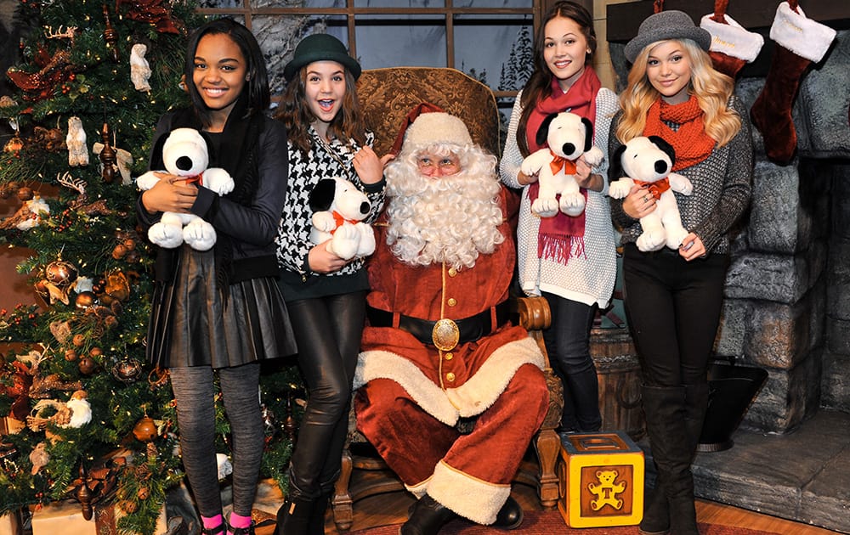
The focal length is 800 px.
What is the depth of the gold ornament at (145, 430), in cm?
265.8
